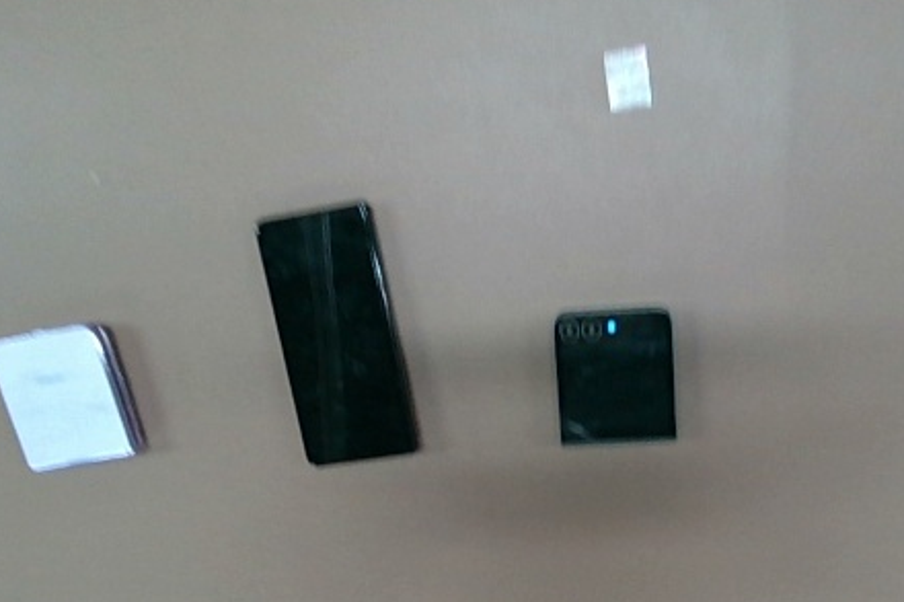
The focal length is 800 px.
1. If a robot wrongly reported which side of the lilac phone seen at (62, 397) the slab phone seen at (337, 337) is on, what did it report, left or right?
A) left B) right
A
2. Which direction, left or right as seen in the image, should the lilac phone seen at (62, 397) be nudged to get it closer to the black flip phone seen at (615, 377)?
A) right B) left
A
3. If this photo were rotated a quarter turn anticlockwise, which part would the black flip phone seen at (615, 377) end up in, bottom or top?
A) bottom B) top
B
